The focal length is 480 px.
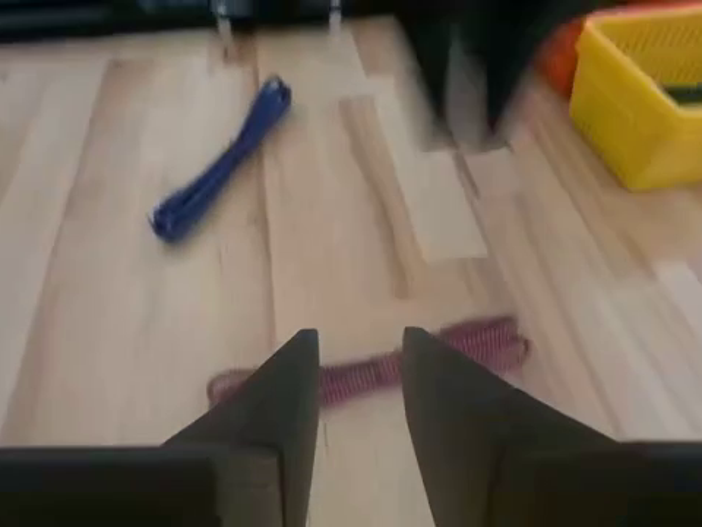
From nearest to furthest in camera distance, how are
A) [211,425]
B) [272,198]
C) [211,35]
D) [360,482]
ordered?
[211,425], [360,482], [272,198], [211,35]

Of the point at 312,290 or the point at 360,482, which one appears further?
the point at 312,290

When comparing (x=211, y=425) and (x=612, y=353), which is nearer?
(x=211, y=425)

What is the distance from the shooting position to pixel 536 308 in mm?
279

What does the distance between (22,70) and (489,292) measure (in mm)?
443

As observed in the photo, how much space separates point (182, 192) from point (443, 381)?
262 millimetres

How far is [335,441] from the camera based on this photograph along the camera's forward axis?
0.228m

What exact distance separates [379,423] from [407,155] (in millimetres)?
200

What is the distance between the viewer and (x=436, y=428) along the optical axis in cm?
8.4

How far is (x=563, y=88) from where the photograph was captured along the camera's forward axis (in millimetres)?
396

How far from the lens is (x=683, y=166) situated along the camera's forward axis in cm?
31.5

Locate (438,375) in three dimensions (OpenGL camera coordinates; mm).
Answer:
(15, -19, -82)

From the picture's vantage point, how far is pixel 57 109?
14.82 inches

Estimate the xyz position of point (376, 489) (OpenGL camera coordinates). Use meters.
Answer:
(0.011, -0.103, -0.216)

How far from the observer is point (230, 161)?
0.326 m

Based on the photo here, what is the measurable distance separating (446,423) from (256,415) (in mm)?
33

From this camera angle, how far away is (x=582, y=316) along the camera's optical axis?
277 millimetres

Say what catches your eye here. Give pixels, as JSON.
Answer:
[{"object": "maroon cable", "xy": [366, 365]}]
